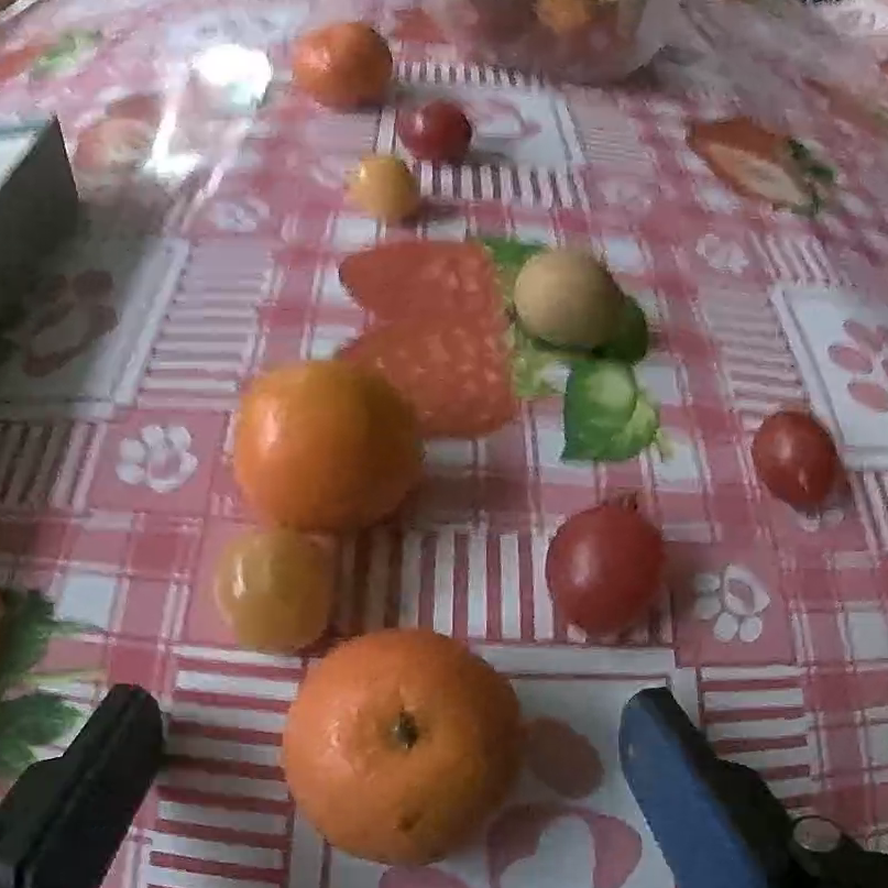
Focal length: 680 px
Q: How far apart are the orange @ (401, 738) and the small yellow fruit @ (382, 182) in real space, point to point?
A: 6.4 inches
Q: Does the orange @ (401, 738) stretch wider than 2.6 inches? (Y/N)
A: N
Q: Of the small yellow fruit @ (382, 182) and the orange @ (401, 738), which has the smaller depth?
A: the orange
